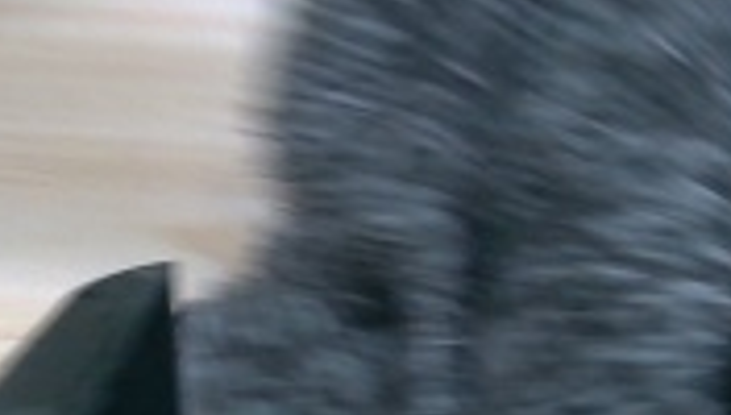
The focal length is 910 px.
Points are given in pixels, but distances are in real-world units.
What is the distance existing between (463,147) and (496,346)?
0.02 meters

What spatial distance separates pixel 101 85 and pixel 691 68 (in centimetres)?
11.5

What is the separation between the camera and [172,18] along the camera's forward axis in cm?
17.6

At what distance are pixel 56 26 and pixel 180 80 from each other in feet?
0.09

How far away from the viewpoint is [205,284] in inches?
6.23

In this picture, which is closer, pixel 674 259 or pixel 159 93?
pixel 674 259

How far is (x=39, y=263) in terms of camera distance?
6.37 inches

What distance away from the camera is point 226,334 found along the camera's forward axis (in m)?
0.11

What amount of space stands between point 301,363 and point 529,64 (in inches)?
1.62

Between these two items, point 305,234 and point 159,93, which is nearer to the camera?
point 305,234

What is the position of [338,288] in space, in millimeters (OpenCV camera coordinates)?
(-3, 9, 102)

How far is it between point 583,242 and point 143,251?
3.65 inches

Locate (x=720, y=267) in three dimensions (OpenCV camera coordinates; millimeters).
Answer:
(36, 6, 90)

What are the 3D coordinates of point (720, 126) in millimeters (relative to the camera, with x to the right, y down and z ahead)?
(37, -8, 94)

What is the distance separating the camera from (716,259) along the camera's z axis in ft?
0.30

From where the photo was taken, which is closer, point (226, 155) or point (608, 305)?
point (608, 305)

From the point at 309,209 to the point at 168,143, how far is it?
0.07m

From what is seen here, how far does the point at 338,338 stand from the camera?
101 mm

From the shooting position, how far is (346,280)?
0.10 meters

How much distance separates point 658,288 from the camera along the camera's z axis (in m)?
0.09

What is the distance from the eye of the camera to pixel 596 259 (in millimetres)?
92
